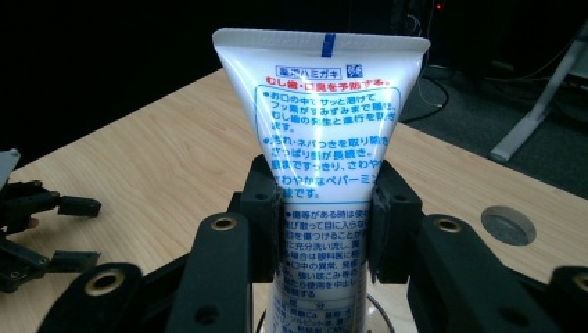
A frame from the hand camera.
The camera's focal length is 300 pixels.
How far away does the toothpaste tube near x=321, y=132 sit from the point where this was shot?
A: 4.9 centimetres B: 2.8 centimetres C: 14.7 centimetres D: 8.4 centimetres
D

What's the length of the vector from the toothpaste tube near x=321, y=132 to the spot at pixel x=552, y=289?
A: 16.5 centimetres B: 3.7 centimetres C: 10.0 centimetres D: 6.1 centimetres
D

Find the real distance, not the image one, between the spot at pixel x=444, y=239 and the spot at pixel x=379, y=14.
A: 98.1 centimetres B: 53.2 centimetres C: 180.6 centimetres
C

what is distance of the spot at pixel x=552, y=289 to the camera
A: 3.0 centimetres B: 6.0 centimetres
B

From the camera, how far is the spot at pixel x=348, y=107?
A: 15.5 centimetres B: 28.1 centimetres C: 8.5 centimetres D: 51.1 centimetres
C

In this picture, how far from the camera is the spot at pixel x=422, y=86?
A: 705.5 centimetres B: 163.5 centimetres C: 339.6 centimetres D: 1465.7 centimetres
B

